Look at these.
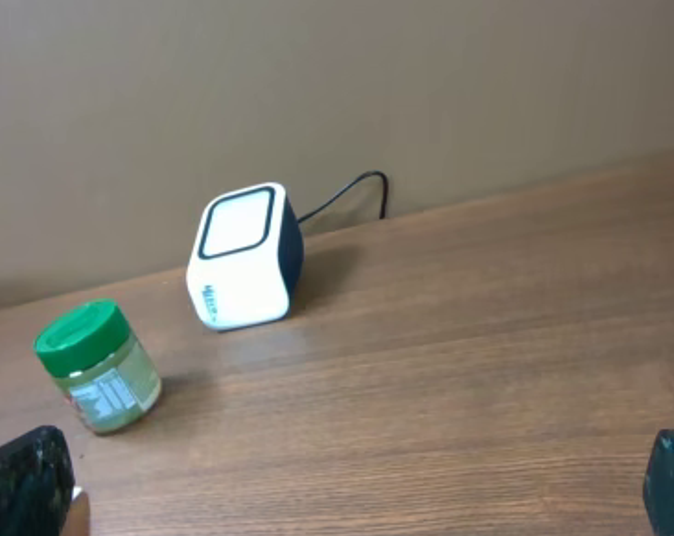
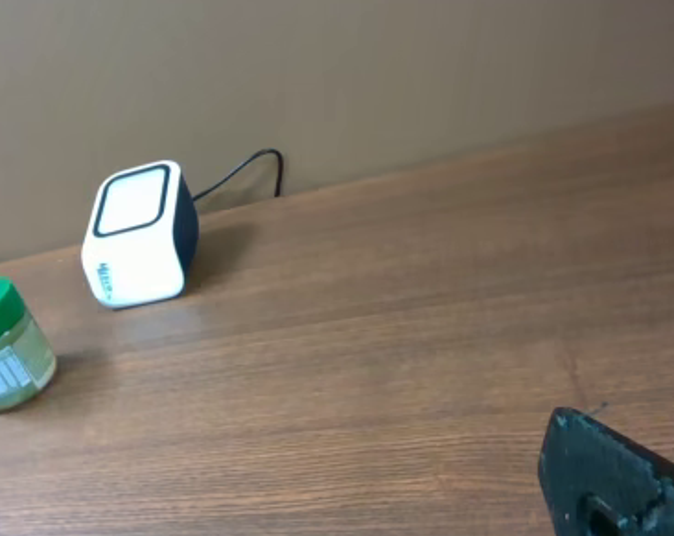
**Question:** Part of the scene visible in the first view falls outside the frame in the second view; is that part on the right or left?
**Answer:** left

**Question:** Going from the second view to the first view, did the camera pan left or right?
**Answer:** left

